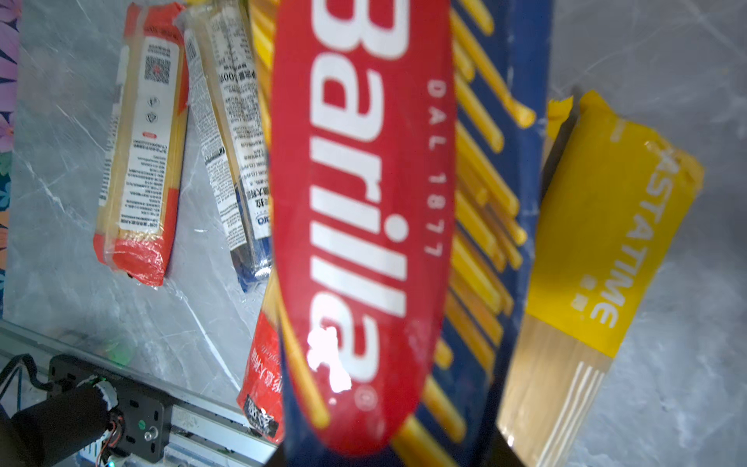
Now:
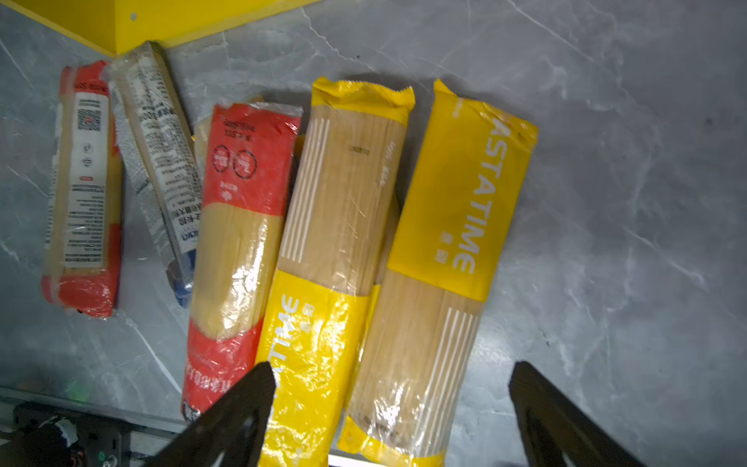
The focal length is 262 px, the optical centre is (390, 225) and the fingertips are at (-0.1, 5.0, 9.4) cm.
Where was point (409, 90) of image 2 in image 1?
[566, 102]
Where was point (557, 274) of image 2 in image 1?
[691, 336]
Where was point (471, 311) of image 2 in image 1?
[602, 368]
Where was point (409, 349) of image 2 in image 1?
[529, 400]
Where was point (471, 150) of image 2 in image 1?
[629, 184]
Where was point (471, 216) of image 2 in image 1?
[620, 262]
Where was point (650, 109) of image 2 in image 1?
out of view
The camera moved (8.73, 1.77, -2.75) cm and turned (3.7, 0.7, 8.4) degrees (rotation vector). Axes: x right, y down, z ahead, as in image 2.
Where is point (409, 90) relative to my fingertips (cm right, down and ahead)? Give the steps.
Match in image 1: (566, 102)
Lens distortion: small
Without the rotation = (566, 102) rotated by (-3.7, -0.7, -8.4) degrees = (538, 100)
Disparity in x = 538 - 409 = 129 px
Pixels from centre = 538 - 390 = 148 px
Depth = (focal length · move right - pixels from centre · move ahead) / disparity = (262 · 8.73 - 148 · (-2.75)) / 129 = (2287.26 - (-407)) / 129 = 2694.26 / 129 = 20.9 cm
Right of the camera ≈ 1.5 cm
Down from the camera ≈ -10.1 cm
Offset = (right, down, depth) - fingertips = (1.5, -10.1, 20.9) - (-0.1, 5.0, 9.4) = (1.6, -15.1, 11.5) cm
Between the fingers? no
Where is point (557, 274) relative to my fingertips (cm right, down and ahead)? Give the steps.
Match in image 1: (691, 336)
Lens distortion: small
Without the rotation = (691, 336) rotated by (-3.7, -0.7, -8.4) degrees = (705, 309)
Disparity in x = 705 - 557 = 148 px
Pixels from centre = 705 - 390 = 315 px
Depth = (focal length · move right - pixels from centre · move ahead) / disparity = (262 · 8.73 - 315 · (-2.75)) / 148 = (2287.26 - (-866.25)) / 148 = 3153.51 / 148 = 21.3 cm
Right of the camera ≈ 13.5 cm
Down from the camera ≈ 3.8 cm
Offset = (right, down, depth) - fingertips = (13.5, 3.8, 21.3) - (-0.1, 5.0, 9.4) = (13.6, -1.2, 11.9) cm
Between the fingers? no
